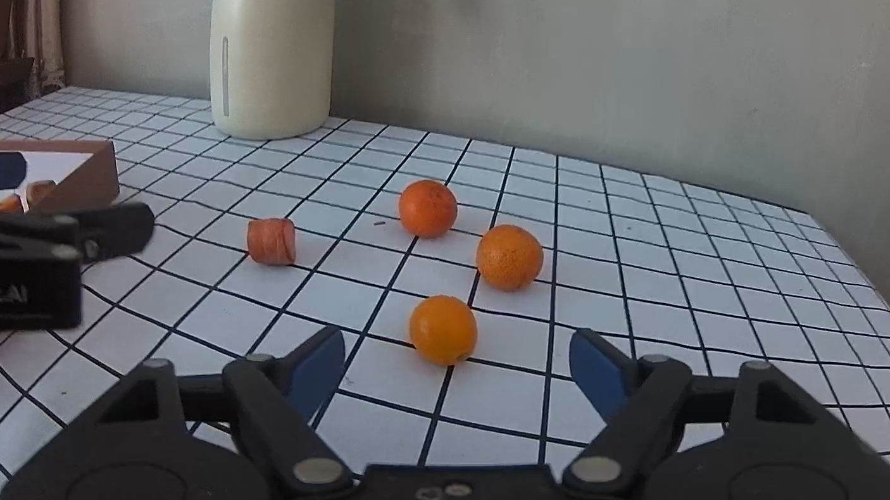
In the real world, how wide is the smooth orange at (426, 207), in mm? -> 39
